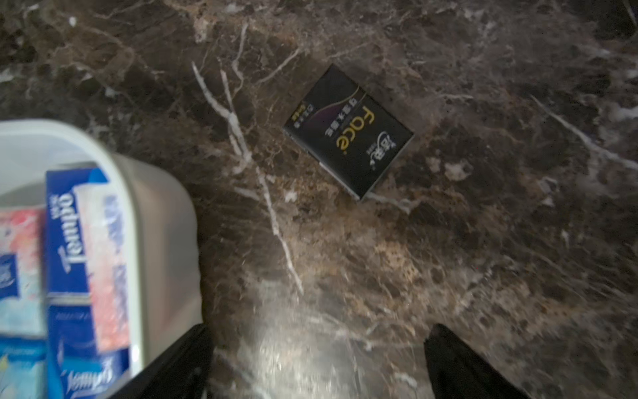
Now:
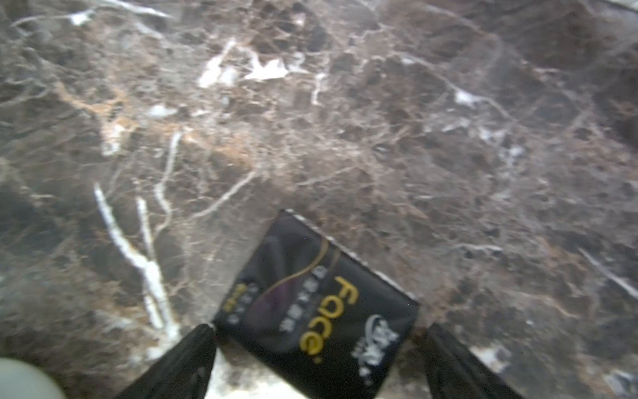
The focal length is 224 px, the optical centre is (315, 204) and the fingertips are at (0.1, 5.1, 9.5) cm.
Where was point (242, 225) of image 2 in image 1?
[291, 87]
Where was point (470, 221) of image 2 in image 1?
[451, 78]
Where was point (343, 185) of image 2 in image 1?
[361, 56]
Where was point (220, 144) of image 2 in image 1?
[275, 30]
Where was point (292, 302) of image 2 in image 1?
[334, 119]
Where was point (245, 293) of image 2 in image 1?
[305, 110]
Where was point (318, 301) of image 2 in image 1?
[350, 119]
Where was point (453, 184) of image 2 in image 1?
[441, 51]
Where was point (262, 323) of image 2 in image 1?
[314, 129]
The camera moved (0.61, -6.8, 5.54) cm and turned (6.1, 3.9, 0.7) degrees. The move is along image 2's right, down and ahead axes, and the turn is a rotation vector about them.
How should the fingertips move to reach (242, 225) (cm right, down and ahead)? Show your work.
Same point in image 1: (291, 87)
Lens distortion: small, but non-square pixels can throw off triangulation
Depth: about 10.5 cm
Right of the camera = (x - centre x) * depth / focal length = (242 - 315) * 10.5 / 224 = -3.4 cm
Down from the camera = (y - centre y) * depth / focal length = (225 - 204) * 10.5 / 224 = 1.0 cm
Offset = (right, down, depth) - fingertips = (-3.4, 1.0, 10.5) - (0.1, 5.1, 9.5) = (-3.5, -4.1, 1.0) cm
Is that point where the fingertips would close? no
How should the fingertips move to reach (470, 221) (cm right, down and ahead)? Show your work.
Same point in image 1: (451, 78)
Lens distortion: small, but non-square pixels can throw off triangulation
Depth: about 10.2 cm
Right of the camera = (x - centre x) * depth / focal length = (470 - 315) * 10.2 / 224 = 7.1 cm
Down from the camera = (y - centre y) * depth / focal length = (221 - 204) * 10.2 / 224 = 0.8 cm
Offset = (right, down, depth) - fingertips = (7.1, 0.8, 10.2) - (0.1, 5.1, 9.5) = (7.0, -4.3, 0.7) cm
Is that point where the fingertips would close? no
